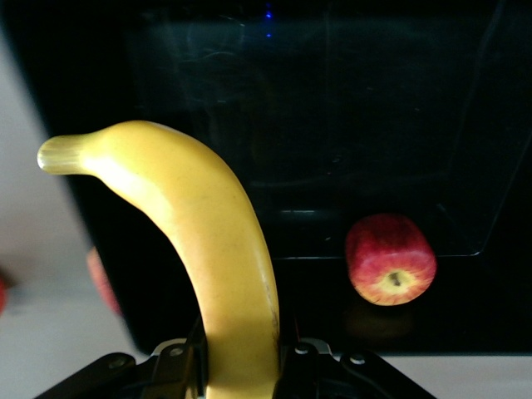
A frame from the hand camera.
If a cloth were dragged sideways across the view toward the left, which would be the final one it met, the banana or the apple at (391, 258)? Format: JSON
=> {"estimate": "the banana"}
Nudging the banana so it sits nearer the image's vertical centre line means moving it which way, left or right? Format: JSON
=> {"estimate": "right"}
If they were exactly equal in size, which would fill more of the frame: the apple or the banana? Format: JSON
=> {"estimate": "the banana"}
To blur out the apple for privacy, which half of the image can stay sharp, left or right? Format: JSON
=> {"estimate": "left"}
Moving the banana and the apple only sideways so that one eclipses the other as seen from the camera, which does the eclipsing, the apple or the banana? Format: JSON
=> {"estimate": "the banana"}
